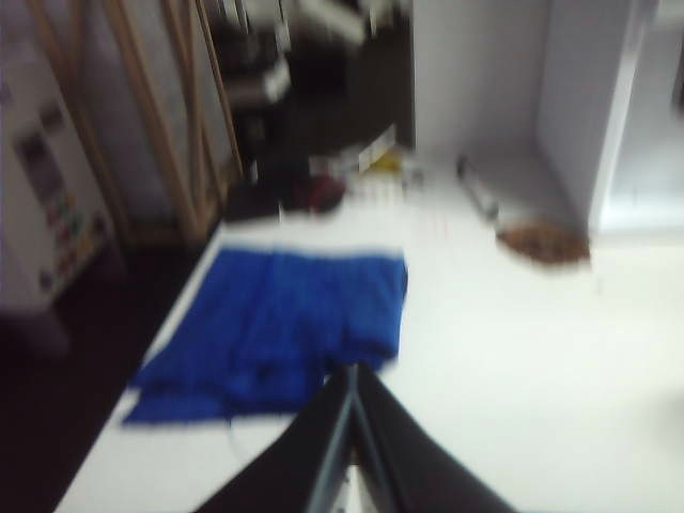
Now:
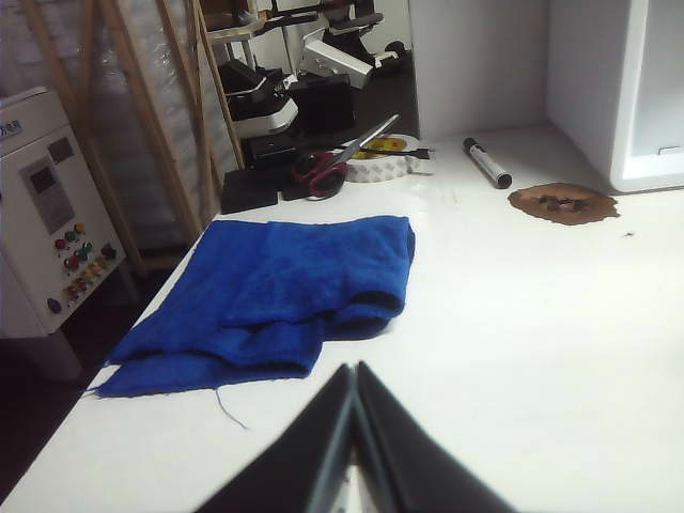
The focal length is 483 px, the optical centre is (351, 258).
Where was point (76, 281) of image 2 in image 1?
[67, 255]
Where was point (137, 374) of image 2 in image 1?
[157, 409]
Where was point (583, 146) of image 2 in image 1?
[567, 184]
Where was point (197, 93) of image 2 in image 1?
[189, 60]
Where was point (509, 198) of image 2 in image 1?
[495, 233]
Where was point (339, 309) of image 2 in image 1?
[339, 352]
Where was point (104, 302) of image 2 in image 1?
[95, 272]
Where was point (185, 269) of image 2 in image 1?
[197, 297]
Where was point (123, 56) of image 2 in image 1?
[116, 21]
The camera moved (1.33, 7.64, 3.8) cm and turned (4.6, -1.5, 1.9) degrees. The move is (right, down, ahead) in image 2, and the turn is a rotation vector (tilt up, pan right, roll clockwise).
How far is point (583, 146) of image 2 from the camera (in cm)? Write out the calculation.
In image 1: (567, 184)
Lens distortion: small
Corrected for the turn = (567, 184) rotated by (-4.6, 1.5, -1.9) degrees = (578, 215)
Shift in y = 215 - 146 = 69 px
Pixels from centre = 215 - 258 = -43 px
Depth = (focal length × move down - pixels from centre × move ahead) / shift = (483 × 7.64 - (-43) × 3.8) / 69 = (3690.12 - (-163.4)) / 69 = 3853.52 / 69 = 55.8 cm
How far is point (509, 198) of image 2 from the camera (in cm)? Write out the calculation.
In image 1: (495, 233)
Lens distortion: small
Corrected for the turn = (495, 233) rotated by (-4.6, 1.5, -1.9) degrees = (508, 267)
Shift in y = 267 - 198 = 69 px
Pixels from centre = 267 - 258 = 9 px
Depth = (focal length × move down - pixels from centre × move ahead) / shift = (483 × 7.64 - 9 × 3.8) / 69 = (3690.12 - 34.2) / 69 = 3655.92 / 69 = 53.0 cm
